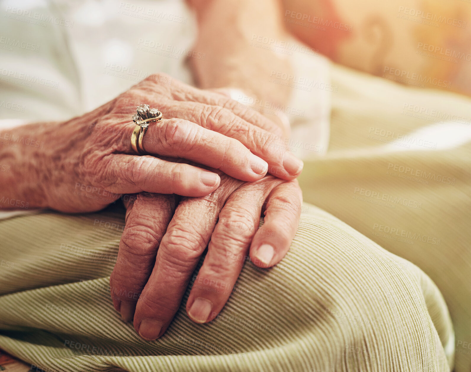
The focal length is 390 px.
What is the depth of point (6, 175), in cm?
22.9
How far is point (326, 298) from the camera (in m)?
0.157
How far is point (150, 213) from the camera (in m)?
0.184
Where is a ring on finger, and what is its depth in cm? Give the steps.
Pixel: (142, 125)
Edges: (134, 151), (148, 105)
Size in the image = sqrt((148 - 134)^2 + (151 - 105)^2) = 48 px
True size ≈ 2.4 cm
Distance = focal length * true size / size in the image = 390 * 2.4 / 48 = 19.5 cm
